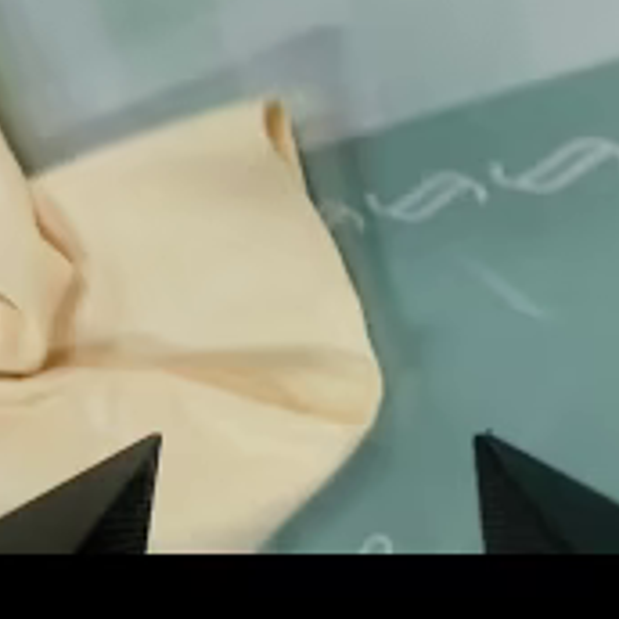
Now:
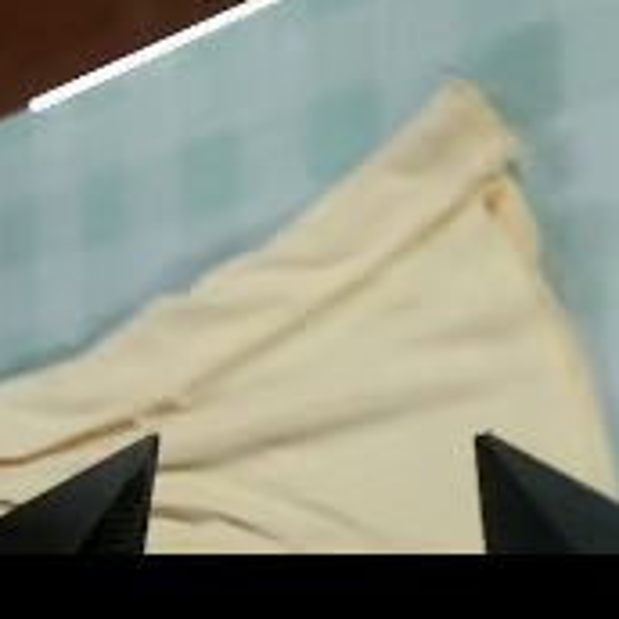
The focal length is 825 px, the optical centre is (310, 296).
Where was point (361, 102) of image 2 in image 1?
out of view
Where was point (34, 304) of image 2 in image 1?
out of view
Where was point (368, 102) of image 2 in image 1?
out of view
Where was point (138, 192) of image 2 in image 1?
out of view
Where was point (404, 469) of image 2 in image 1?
out of view
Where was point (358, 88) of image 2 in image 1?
out of view
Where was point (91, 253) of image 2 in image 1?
out of view
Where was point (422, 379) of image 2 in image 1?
out of view
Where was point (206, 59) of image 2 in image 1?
out of view
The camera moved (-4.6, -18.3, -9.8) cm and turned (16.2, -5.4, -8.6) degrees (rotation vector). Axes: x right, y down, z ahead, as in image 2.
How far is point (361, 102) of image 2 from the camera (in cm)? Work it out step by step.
In image 1: out of view, so can't triangulate
Depth ≈ 37.5 cm
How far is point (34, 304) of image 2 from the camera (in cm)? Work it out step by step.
In image 1: out of view, so can't triangulate
Depth ≈ 49.6 cm
